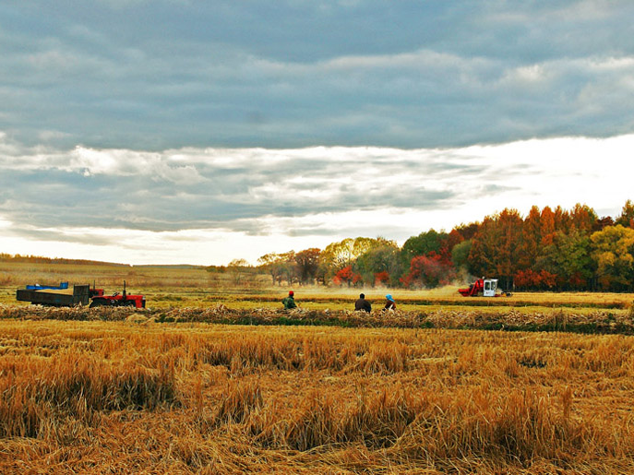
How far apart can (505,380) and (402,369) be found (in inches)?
104

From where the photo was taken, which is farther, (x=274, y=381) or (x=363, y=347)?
(x=363, y=347)

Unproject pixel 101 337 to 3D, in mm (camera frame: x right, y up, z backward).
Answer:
(-7266, -3374, -18321)

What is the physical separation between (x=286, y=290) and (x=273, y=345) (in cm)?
6049

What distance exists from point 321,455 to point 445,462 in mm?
1480

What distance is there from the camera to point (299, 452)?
6.89 m

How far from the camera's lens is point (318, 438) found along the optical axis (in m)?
7.21

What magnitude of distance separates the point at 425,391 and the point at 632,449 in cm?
295

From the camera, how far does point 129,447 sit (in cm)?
715

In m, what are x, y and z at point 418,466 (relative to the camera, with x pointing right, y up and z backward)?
(1.21, -2.74, -6.61)

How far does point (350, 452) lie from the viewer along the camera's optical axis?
6.73 metres

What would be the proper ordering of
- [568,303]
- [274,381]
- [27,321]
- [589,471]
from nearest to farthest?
[589,471] → [274,381] → [27,321] → [568,303]

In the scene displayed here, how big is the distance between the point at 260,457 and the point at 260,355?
7.33 m

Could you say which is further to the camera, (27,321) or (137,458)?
(27,321)

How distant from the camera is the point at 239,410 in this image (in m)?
8.18

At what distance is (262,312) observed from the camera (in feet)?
92.9

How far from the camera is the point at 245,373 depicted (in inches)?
505

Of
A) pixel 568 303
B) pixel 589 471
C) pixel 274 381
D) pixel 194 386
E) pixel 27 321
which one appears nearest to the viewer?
pixel 589 471

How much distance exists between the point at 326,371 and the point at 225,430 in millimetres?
5890

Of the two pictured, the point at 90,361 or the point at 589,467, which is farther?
the point at 90,361

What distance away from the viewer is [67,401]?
8572mm

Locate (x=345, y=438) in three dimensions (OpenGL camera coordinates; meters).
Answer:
(0.38, -2.67, -7.29)

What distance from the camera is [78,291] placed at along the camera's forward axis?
31.4m
